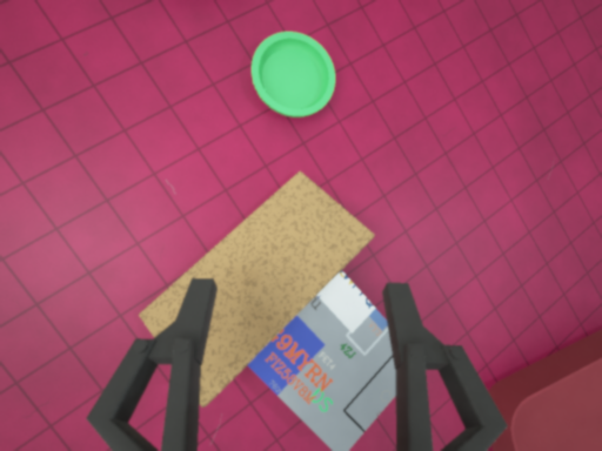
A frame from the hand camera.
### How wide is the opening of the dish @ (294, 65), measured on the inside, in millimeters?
51

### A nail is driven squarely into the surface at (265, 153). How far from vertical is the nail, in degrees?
0

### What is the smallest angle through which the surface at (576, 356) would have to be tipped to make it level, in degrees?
90

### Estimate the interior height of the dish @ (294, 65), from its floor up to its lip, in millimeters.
8

